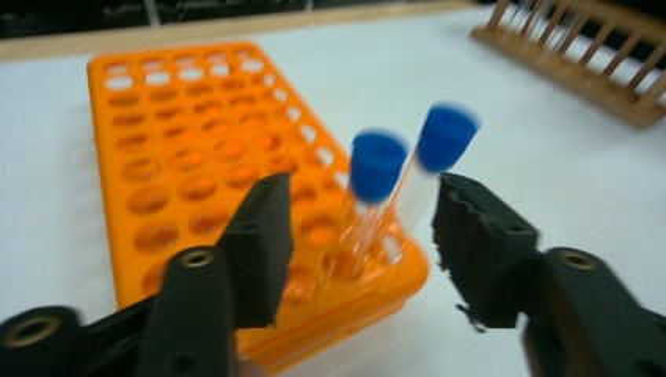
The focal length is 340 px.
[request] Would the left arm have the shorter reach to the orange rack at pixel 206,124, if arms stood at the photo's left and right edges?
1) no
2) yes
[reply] 2
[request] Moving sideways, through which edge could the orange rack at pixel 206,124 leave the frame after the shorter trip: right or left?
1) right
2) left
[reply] 2
